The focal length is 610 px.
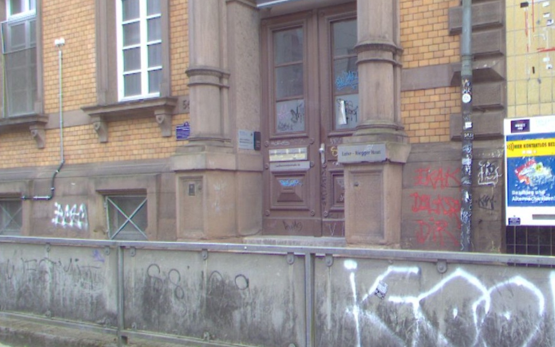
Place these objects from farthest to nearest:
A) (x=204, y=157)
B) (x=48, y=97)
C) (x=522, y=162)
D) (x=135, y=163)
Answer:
(x=48, y=97), (x=135, y=163), (x=204, y=157), (x=522, y=162)

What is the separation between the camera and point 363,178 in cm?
675

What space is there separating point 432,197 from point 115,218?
5.42 m

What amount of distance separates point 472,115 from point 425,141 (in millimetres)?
738

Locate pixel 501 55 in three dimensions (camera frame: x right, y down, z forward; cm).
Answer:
(239, -122, 632)

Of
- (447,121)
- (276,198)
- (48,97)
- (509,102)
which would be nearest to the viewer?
(509,102)

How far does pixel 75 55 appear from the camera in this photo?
10705 mm

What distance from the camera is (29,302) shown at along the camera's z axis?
6410mm

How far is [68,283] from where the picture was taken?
605 cm

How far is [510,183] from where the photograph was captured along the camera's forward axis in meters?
5.75

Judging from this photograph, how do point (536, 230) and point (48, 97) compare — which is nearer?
point (536, 230)

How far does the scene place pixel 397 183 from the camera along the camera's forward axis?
6702mm

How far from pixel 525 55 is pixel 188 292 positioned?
4.08 metres

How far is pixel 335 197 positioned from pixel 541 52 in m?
3.25

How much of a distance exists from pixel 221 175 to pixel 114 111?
2511mm

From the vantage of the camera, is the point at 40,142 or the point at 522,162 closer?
the point at 522,162

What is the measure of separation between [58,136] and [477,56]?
7.33 m

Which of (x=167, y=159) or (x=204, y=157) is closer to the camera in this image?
(x=204, y=157)

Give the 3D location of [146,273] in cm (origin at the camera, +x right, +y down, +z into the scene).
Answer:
(-109, 83, 541)

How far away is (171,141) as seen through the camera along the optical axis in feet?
30.7

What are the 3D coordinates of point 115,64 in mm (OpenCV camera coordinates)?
(-2509, -1644, 10302)

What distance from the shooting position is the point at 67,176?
34.6ft

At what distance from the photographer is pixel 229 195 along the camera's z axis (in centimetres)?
845
